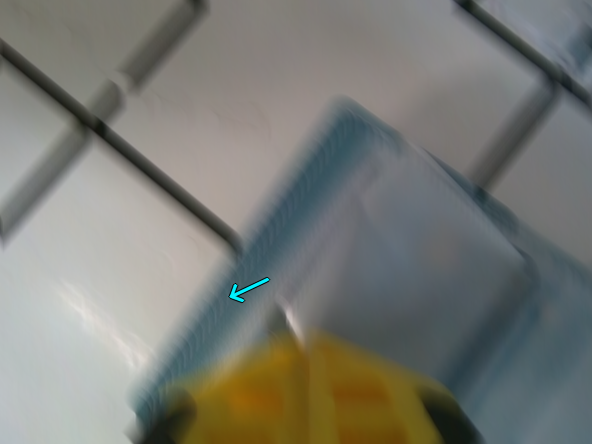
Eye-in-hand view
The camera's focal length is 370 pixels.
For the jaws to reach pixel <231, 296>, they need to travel 0.02 m left, 0.01 m up and 0.01 m forward.
